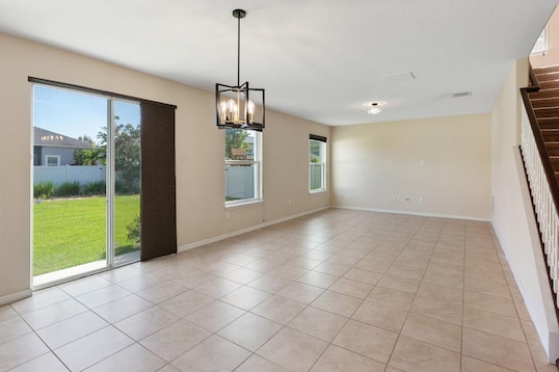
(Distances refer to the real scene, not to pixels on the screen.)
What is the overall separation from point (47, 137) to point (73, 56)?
3.26 ft

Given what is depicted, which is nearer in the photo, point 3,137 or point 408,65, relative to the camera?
point 3,137

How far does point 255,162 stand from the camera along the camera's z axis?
6197mm

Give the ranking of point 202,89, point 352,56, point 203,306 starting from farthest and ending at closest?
point 202,89, point 352,56, point 203,306

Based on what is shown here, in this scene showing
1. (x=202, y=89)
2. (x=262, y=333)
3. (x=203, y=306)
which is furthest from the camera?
(x=202, y=89)

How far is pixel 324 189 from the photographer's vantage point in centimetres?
892

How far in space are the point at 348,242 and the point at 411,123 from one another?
4524 mm

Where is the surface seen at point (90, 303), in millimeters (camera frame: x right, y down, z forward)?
(-1897, 1185, 2858)

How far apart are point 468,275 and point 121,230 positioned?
4559 millimetres

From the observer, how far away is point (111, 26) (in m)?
2.64

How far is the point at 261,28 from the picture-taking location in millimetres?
2670

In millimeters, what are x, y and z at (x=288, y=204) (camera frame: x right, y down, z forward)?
(231, 463, 7214)

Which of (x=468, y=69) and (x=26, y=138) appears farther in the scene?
(x=468, y=69)

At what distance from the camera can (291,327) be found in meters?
2.41

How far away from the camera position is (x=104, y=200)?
3.76 metres

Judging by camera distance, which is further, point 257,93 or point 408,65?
point 257,93

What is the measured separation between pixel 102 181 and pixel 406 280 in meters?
4.06

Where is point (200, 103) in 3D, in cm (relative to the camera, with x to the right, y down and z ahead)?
(-136, -142, 477)

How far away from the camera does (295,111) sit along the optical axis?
264 inches

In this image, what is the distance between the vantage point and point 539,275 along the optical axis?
2.26 metres

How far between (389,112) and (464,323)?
5.30m

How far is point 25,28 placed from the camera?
2684mm

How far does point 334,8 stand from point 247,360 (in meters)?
2.84
